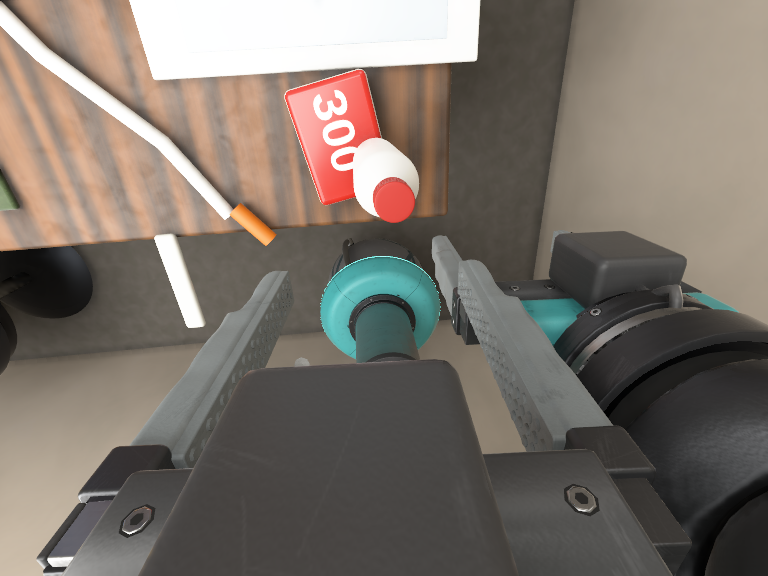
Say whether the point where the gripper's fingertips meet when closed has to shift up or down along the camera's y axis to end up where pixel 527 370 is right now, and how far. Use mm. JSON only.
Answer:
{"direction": "down", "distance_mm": 25}

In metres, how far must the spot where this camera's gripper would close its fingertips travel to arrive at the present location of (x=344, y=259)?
0.904

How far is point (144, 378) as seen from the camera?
128.0 cm

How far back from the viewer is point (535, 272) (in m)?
1.429

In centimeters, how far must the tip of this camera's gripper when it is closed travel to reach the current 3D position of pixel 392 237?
117.1

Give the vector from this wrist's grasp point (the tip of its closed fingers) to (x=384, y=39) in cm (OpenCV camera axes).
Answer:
(0.5, -29.7, 25.7)

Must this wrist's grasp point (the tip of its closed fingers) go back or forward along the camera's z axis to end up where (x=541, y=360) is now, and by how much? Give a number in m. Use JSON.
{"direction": "back", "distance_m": 0.072}

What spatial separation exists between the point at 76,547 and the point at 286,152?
486 millimetres

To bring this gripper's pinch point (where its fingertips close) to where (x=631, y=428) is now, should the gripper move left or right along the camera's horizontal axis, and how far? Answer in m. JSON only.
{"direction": "right", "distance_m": 0.070}

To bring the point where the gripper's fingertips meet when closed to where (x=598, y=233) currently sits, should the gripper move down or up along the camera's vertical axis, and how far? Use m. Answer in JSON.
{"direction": "up", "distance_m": 0.020}

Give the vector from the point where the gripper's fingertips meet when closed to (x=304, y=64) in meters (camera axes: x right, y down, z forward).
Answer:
(-0.093, -0.271, 0.263)

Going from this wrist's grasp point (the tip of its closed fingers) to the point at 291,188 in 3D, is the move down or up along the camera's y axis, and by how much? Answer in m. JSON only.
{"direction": "up", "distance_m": 0.139}

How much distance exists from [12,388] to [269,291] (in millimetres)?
1755

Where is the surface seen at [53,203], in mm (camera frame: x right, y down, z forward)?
(-455, -116, 485)

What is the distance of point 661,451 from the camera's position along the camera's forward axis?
0.284ft

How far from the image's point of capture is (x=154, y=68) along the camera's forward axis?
16.57 inches

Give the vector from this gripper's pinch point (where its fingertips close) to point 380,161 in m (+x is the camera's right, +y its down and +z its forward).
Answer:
(0.002, -0.100, 0.118)

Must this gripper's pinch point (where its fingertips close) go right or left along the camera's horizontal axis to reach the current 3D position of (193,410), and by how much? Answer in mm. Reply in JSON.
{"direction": "left", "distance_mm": 43}

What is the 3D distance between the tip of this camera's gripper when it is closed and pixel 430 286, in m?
0.861

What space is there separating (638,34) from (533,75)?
32.9 centimetres
